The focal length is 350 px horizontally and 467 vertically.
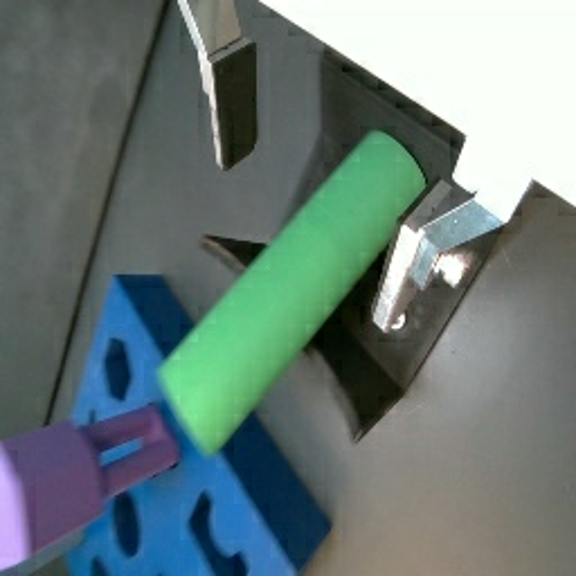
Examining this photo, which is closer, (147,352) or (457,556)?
(457,556)

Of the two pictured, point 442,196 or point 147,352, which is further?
point 147,352

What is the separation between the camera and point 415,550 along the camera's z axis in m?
0.214

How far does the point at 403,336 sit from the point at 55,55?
36.7 centimetres

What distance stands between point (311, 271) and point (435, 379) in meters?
0.096

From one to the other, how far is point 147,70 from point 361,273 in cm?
29.5

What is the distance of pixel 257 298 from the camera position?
16.9 centimetres

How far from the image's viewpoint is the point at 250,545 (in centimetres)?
22.3

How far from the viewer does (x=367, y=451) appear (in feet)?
0.757

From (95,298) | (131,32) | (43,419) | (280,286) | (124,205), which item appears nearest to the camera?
(280,286)

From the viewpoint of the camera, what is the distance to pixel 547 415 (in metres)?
0.177

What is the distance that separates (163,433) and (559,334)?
251 millimetres

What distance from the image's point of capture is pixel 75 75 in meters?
0.341

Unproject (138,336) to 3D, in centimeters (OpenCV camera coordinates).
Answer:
(-11.6, 2.8, 28.5)

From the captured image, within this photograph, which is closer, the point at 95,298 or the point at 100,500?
the point at 100,500

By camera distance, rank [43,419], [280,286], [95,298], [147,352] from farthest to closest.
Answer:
[43,419], [95,298], [147,352], [280,286]

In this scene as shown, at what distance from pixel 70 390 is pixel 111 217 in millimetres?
186

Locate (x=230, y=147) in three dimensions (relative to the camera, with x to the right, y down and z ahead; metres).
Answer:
(-0.024, -0.050, 0.165)

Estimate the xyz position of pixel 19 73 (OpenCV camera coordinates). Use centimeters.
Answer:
(-25.1, -15.6, 33.4)

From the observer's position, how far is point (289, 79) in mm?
261

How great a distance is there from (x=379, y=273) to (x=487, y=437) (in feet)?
0.297

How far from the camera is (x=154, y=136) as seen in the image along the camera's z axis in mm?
350

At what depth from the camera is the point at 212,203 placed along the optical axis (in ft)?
1.004
